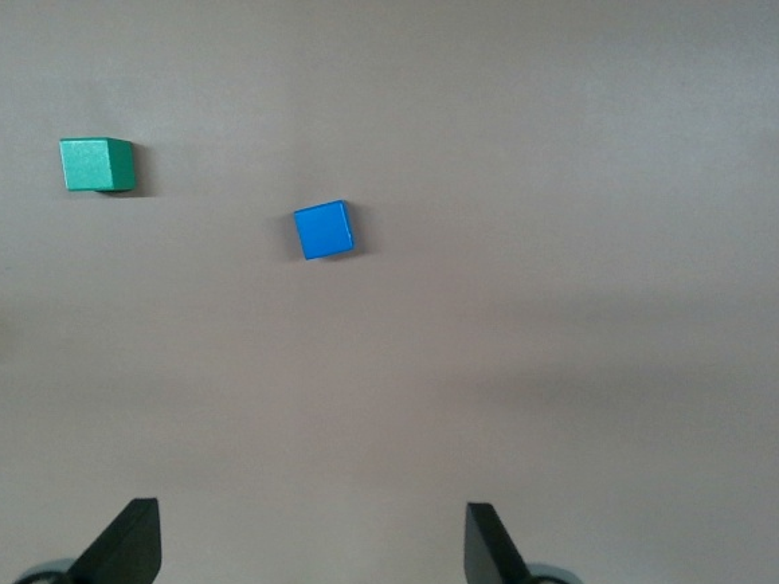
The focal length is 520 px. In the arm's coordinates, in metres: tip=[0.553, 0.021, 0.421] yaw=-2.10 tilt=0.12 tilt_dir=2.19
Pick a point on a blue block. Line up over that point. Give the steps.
Blue block: pixel (324, 224)
Spot straight below the gripper: (358, 291)
Error right in the image ≈ -0.032 m
Error up in the image ≈ 0.074 m
Image right, in the arm's axes = (cos(yaw), sin(yaw)) = (cos(-2.10), sin(-2.10)) = (-0.505, -0.863)
Image up, in the arm's axes = (-sin(yaw), cos(yaw)) = (0.863, -0.505)
Move = error right * image right + error up * image up = -0.032 * (-0.505, -0.863) + 0.074 * (0.863, -0.505) = (0.080, -0.010) m
New position = tip + move = (0.553, 0.021) + (0.080, -0.010) = (0.633, 0.011) m
Distance to move = sqrt(0.080^2 + (-0.010)^2) = 0.081 m
Lined up before moving (within 0.02 m)? 0.081 >= 0.02, so no
